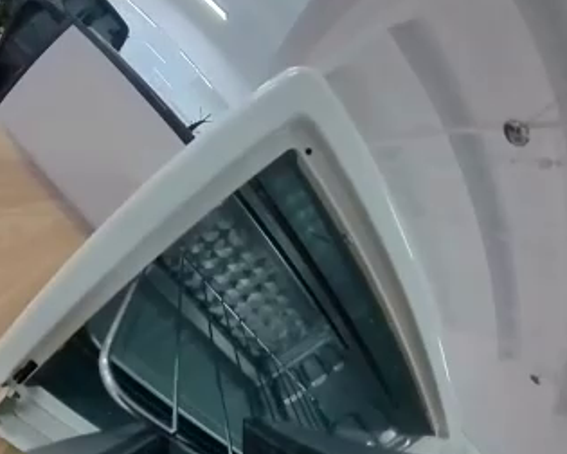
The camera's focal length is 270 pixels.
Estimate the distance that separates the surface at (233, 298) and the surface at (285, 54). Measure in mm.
2327

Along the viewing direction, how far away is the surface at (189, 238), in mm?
353

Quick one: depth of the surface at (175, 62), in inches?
162.4

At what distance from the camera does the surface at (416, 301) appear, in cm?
15.9

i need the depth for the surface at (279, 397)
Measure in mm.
372

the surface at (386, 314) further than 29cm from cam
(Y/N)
N

